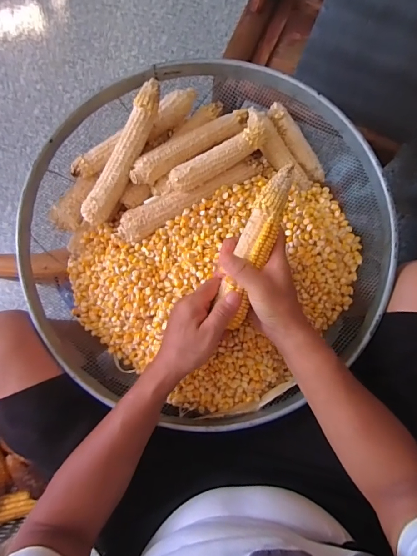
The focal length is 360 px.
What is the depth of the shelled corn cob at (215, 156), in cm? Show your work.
Edge pixels: (168, 187), (262, 135)
Physical size ≈ 14.9 cm
Apparent size = √((262 − 168)² + (187 − 135)²) = 107 px
Depth = focal length × physical size ÷ apparent size = 360 × 14.9 ÷ 107 = 50.1 cm
